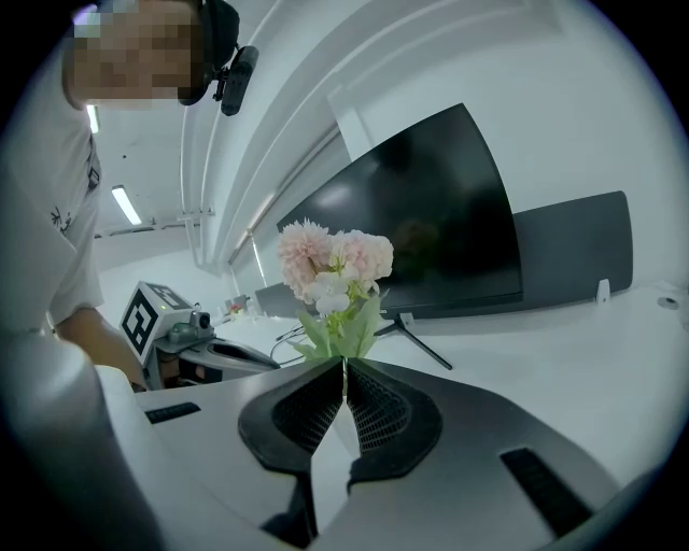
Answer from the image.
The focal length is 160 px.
Can you tell how far pixel (423, 354) is from the camera? [millimeters] Leave out the unit.
325
What's the length of the vector from pixel (423, 354) to pixel (332, 149)? [millimeters] Leave out the unit.
1051
In the actual world, pixel (241, 237) is how far from pixel (362, 185)? [millimeters] Leave out the unit.
2260
So how far away from us is pixel (240, 257) in this picture? [millimeters] Leave out the unit.
2305
What's the distance from my viewpoint to pixel (362, 185)? [millimeters] Leave out the unit.
322
Is pixel (493, 272) nearer than 400 millimeters to the camera or not? Return a boolean.
true
Which object lies further away from the lens, pixel (475, 185) or pixel (241, 237)?
pixel (241, 237)
What's the z-distance of pixel (332, 149) from the camera? [millimeters] Leave out the unit.
797
